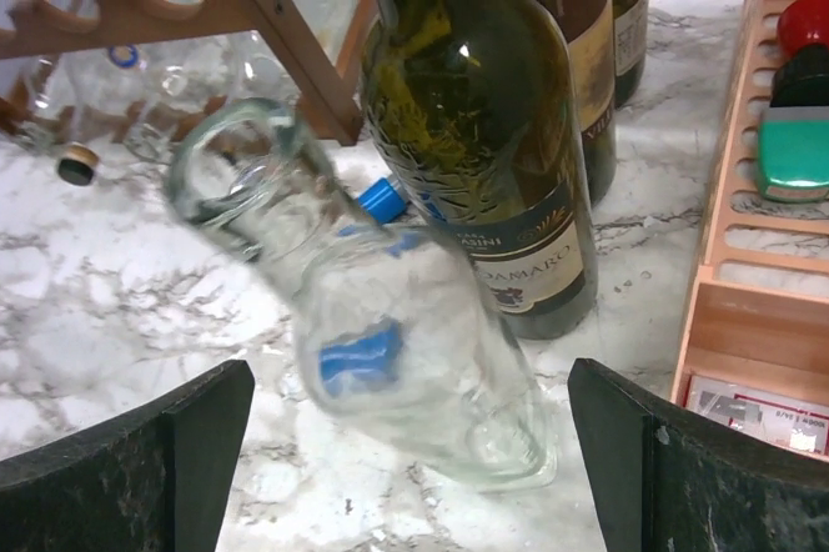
Tell me how much farther the gripper must advance to line up with the blue cap at column 382, row 200. Report lengths in inches. No need to be exact. -> 9
To grab the blue cap at column 382, row 200, do I steer left or right? -> left
How far forward is the dark green bottle at column 466, row 74, measured from the fingertips along where the gripper points? Report lengths in inches. No need to be exact. -> 3
Do we move right or left to line up with the dark green bottle at column 466, row 74? -> right
